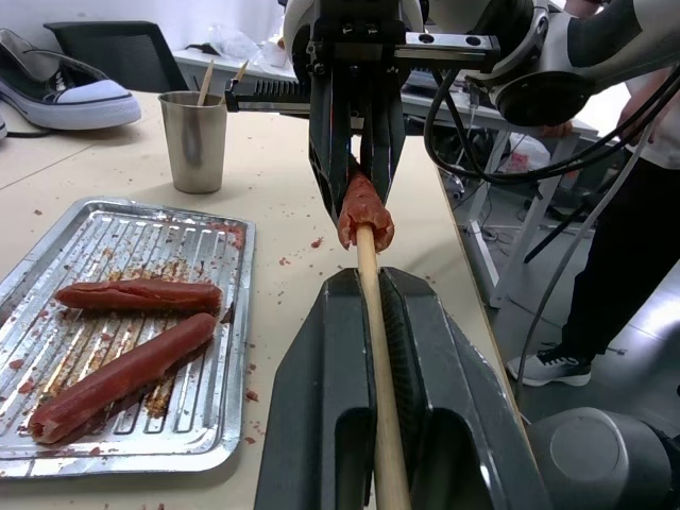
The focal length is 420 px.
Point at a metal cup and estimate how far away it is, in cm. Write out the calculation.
Position in the image: (194, 139)
Endpoints: (167, 142), (223, 142)
Size in the image = 223 - 167 = 56 px
True size ≈ 5.2 cm
Depth = focal length * true size / size in the image = 420 * 5.2 / 56 = 39.0 cm
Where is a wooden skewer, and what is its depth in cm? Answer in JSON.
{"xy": [381, 351], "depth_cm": 7.8}
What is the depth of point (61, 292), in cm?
24.0
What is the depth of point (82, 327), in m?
0.238
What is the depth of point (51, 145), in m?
0.485
